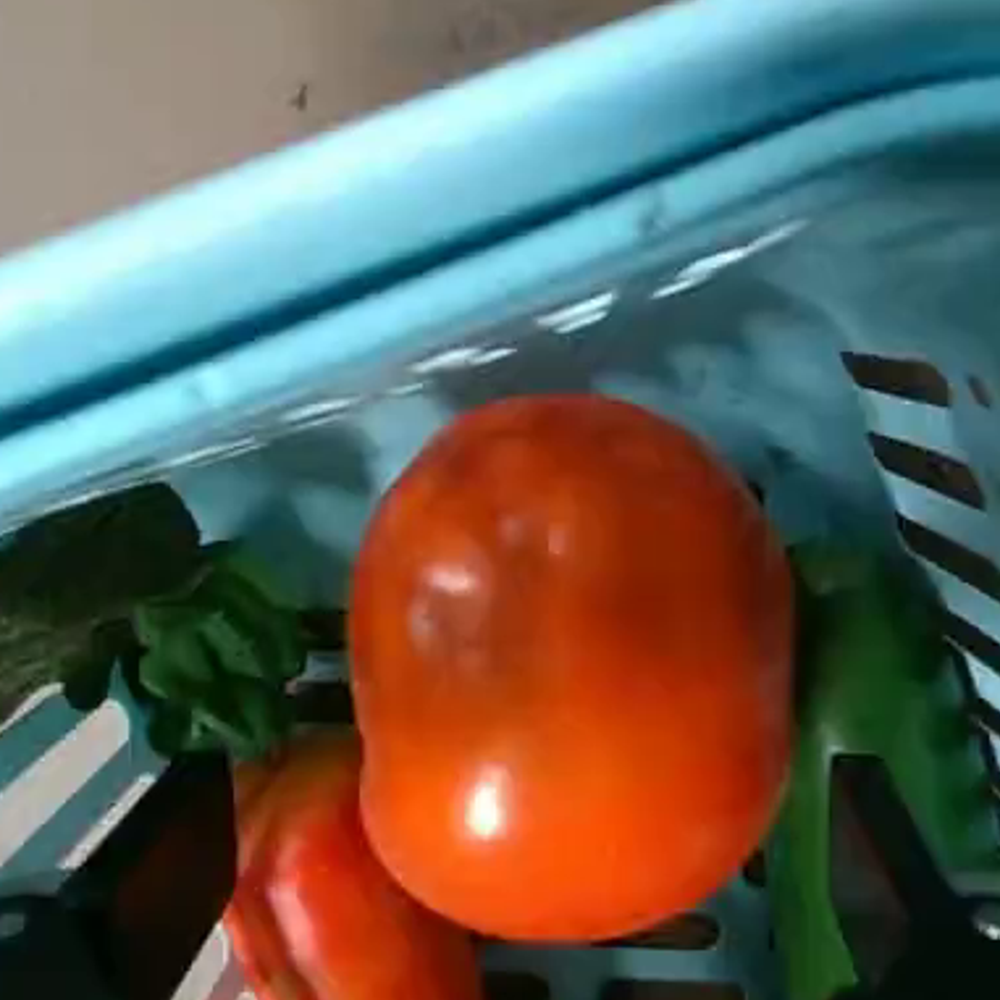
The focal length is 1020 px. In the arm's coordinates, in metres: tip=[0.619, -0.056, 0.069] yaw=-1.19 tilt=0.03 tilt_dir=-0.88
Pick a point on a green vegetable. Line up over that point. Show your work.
Green vegetable: pixel (867, 694)
Where the gripper would land: (538, 764)
Error right in the picture ≈ 0.059 m
Error up in the picture ≈ -0.001 m
Picture right, in the arm's axes = (cos(yaw), sin(yaw)) = (cos(-1.19), sin(-1.19)) = (0.372, -0.928)
Picture up, in the arm's axes = (-sin(yaw), cos(yaw)) = (0.928, 0.372)
Move = error right · picture right + error up · picture up = 0.059 · (0.372, -0.928) + (-0.001) · (0.928, 0.372) = (0.021, -0.055) m
New position = tip + move = (0.619, -0.056) + (0.021, -0.055) = (0.640, -0.111) m
Distance to move = √(0.021² + (-0.055)²) = 0.059 m
Lined up before the move (within 0.02 m)? 0.059 ≥ 0.02, so no
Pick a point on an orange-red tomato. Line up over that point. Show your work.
Orange-red tomato: pixel (568, 652)
Where the gripper would land: (538, 764)
Error right in the picture ≈ 0.004 m
Error up in the picture ≈ 0.023 m
Picture right, in the arm's axes = (cos(yaw), sin(yaw)) = (cos(-1.19), sin(-1.19)) = (0.372, -0.928)
Picture up, in the arm's axes = (-sin(yaw), cos(yaw)) = (0.928, 0.372)
Move = error right · picture right + error up · picture up = 0.004 · (0.372, -0.928) + 0.023 · (0.928, 0.372) = (0.023, 0.005) m
New position = tip + move = (0.619, -0.056) + (0.023, 0.005) = (0.642, -0.051) m
Distance to move = √(0.023² + 0.005²) = 0.024 m
Lined up before the move (within 0.02 m)? 0.024 ≥ 0.02, so no
